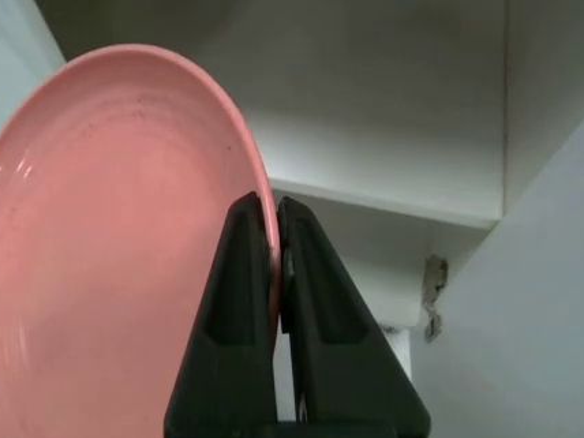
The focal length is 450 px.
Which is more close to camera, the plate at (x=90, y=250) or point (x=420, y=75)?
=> Looks like the plate at (x=90, y=250).
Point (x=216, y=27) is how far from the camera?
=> Roughly 51.2cm from the viewpoint.
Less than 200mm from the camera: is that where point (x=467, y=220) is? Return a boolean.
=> False
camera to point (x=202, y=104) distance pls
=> Depth: 14.1cm.
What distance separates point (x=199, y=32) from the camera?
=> The camera is 50.8cm from point (x=199, y=32).
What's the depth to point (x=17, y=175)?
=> It's 17.8cm away.
